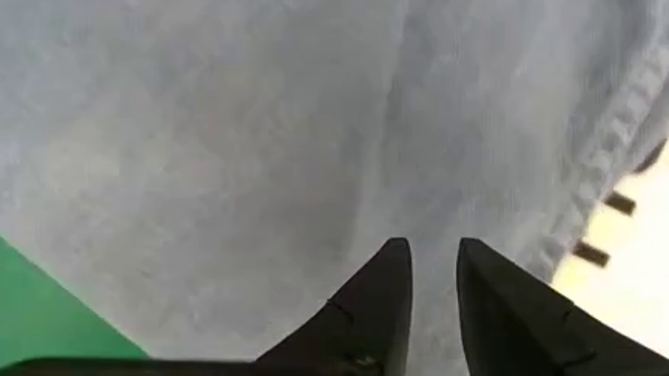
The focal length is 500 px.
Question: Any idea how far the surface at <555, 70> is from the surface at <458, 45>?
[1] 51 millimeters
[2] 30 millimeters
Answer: [2] 30 millimeters

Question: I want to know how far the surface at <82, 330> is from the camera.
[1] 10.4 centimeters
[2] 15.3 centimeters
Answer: [2] 15.3 centimeters

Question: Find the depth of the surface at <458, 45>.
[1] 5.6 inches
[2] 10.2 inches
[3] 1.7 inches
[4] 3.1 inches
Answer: [1] 5.6 inches

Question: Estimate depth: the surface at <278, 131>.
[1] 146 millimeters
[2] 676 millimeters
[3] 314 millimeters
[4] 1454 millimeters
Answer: [1] 146 millimeters

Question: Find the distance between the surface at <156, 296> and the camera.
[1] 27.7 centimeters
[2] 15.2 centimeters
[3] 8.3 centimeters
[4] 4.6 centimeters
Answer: [2] 15.2 centimeters

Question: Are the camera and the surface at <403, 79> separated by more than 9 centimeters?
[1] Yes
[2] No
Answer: [1] Yes

